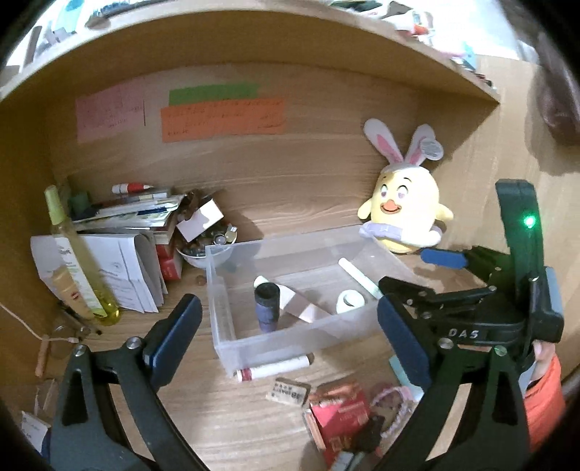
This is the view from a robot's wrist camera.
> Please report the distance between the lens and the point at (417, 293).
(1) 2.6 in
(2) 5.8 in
(2)
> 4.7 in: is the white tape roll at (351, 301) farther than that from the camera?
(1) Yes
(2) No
(1)
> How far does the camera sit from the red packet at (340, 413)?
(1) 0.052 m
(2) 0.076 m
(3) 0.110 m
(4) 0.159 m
(4)
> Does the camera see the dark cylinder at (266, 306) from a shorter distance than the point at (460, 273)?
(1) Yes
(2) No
(1)
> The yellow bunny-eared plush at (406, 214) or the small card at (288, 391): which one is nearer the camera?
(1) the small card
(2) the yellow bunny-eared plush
(1)
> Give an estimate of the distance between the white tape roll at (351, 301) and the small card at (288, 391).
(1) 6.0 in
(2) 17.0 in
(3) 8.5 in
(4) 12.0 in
(1)
